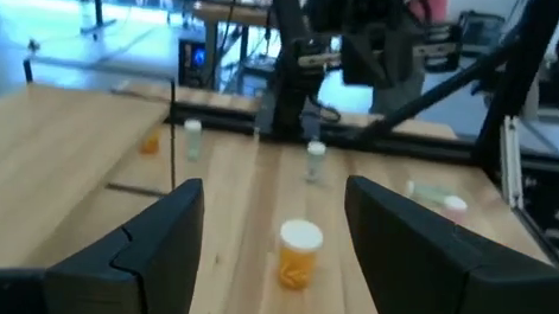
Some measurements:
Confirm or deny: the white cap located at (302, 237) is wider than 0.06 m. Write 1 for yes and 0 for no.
0
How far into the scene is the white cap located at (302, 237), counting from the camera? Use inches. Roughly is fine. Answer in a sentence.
The white cap located at (302, 237) is at a depth of 16 in.
